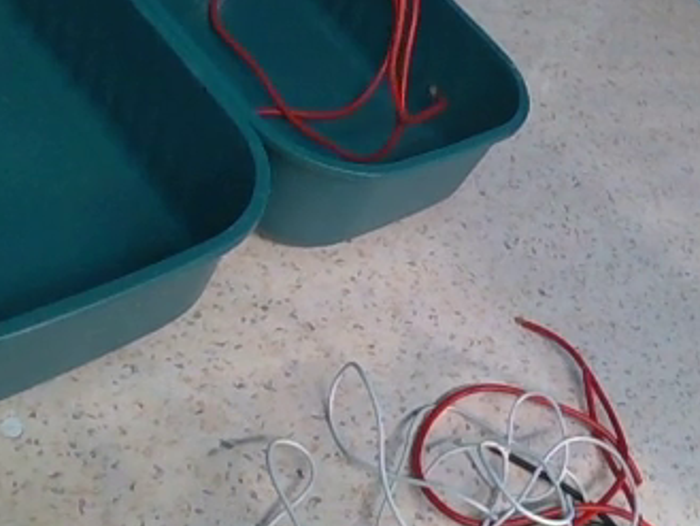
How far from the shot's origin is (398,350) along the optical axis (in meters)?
0.361

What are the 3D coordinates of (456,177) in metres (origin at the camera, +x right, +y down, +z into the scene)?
(0.051, -0.040, 0.396)

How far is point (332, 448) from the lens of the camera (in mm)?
319

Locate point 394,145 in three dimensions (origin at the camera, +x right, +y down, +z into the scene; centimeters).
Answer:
(2.4, -6.1, 44.1)

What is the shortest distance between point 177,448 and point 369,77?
0.254 metres

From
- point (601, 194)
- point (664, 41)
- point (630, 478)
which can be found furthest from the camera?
point (664, 41)

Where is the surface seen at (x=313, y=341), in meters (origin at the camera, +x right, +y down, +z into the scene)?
(-0.015, 0.033, 0.348)

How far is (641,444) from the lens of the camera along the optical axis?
376mm

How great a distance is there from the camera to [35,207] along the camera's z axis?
33.8 centimetres

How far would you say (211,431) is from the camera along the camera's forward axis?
1.006ft

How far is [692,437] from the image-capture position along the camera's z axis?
0.389 m

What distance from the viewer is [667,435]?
1.263ft

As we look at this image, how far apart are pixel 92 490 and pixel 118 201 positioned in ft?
0.413

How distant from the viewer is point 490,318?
0.394m

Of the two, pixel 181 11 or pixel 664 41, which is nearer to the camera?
pixel 181 11

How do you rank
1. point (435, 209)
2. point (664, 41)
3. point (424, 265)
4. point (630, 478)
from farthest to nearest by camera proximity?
point (664, 41) → point (435, 209) → point (424, 265) → point (630, 478)

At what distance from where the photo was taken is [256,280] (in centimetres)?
35.8

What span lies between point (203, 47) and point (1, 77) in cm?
10.5

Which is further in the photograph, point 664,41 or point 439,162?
point 664,41

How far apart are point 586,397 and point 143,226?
21.0cm

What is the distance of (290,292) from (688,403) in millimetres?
208

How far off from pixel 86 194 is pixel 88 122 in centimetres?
4.2
